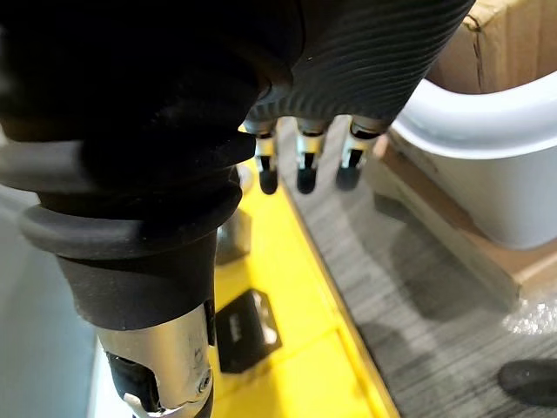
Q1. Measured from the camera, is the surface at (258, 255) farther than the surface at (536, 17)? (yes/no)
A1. yes

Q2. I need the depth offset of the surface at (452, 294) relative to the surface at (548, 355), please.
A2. The offset in depth of the surface at (452, 294) relative to the surface at (548, 355) is 11.5 cm.

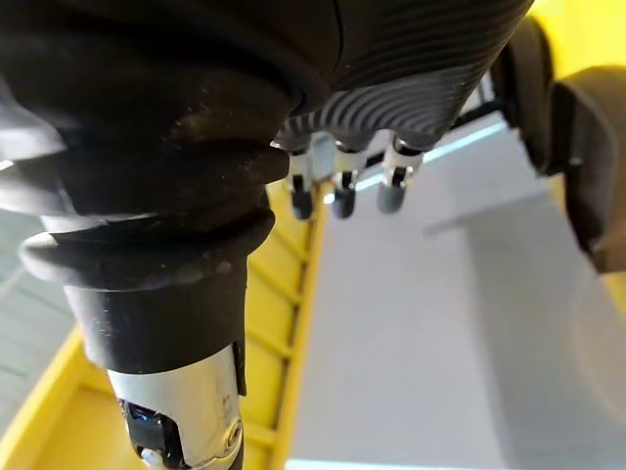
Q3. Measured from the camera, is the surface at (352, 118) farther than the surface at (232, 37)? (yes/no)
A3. yes

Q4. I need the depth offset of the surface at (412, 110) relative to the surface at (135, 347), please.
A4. The offset in depth of the surface at (412, 110) relative to the surface at (135, 347) is 2.2 cm.

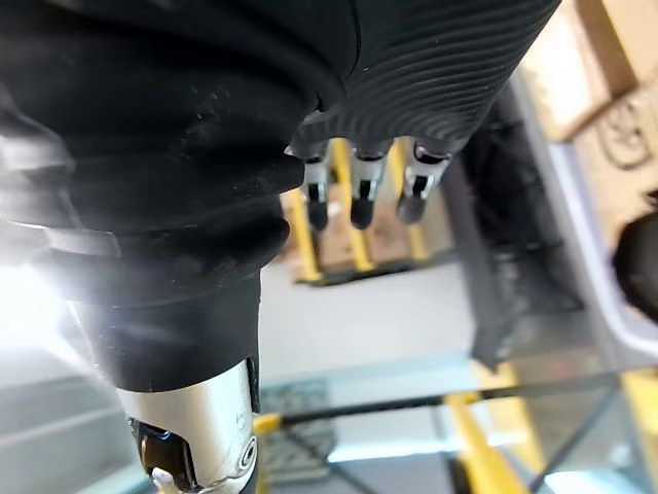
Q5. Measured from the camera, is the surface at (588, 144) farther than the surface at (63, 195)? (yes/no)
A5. yes

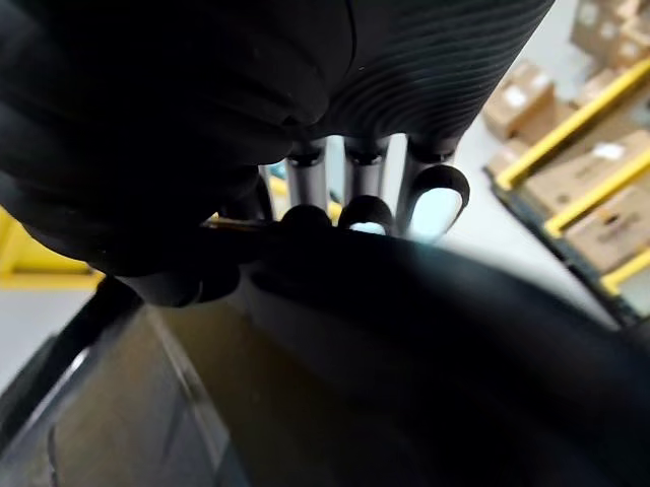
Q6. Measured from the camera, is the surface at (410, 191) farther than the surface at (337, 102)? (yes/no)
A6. yes

